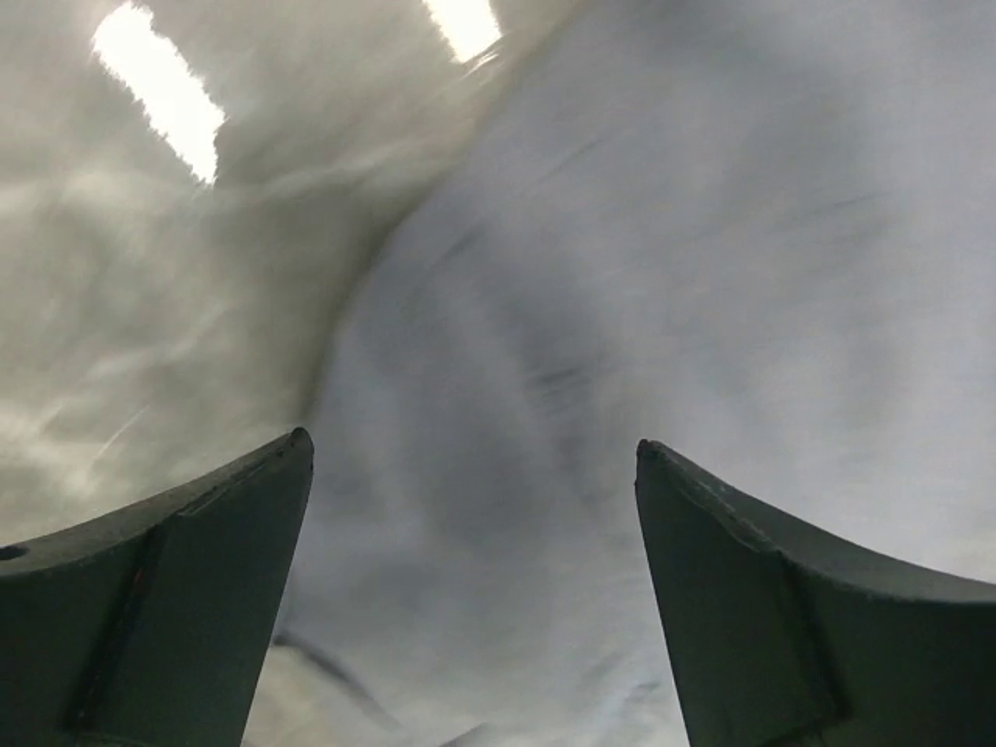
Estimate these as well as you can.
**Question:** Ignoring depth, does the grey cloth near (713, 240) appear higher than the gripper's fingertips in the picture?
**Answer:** Yes.

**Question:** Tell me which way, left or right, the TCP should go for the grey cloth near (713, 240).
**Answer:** Right.

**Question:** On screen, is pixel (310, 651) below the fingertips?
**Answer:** Yes.

